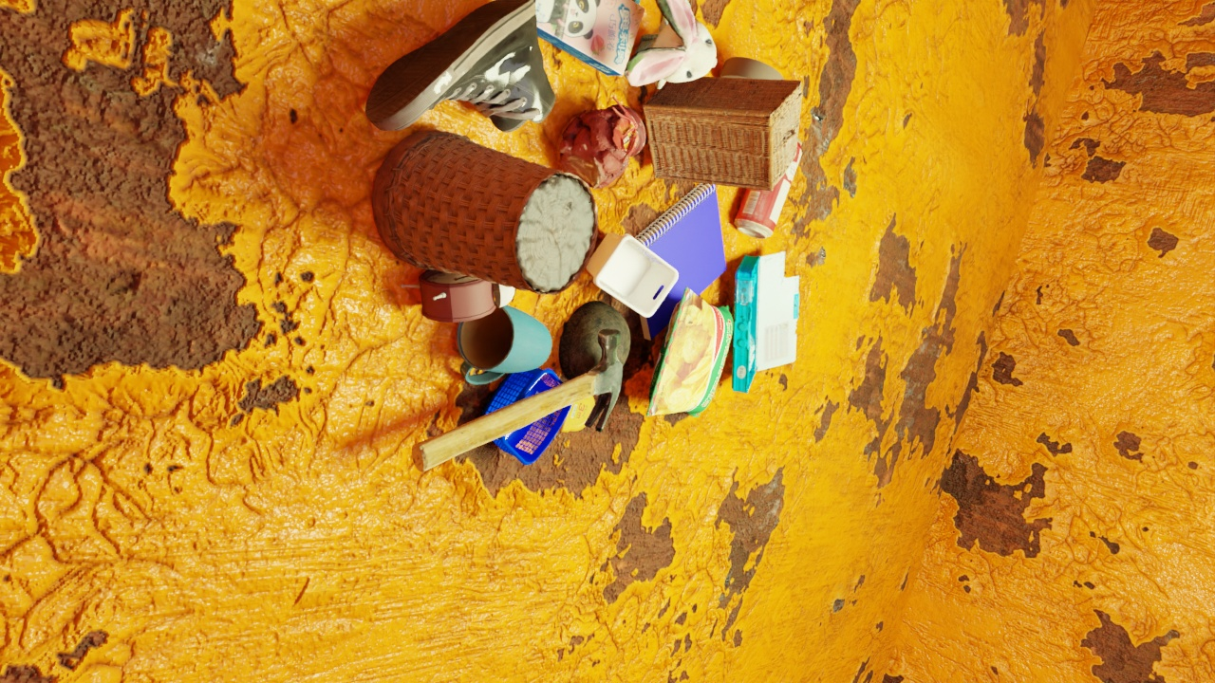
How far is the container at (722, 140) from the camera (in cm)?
118.9
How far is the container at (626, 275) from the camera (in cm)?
120.8
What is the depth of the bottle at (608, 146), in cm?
108.9
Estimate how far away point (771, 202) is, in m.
1.405
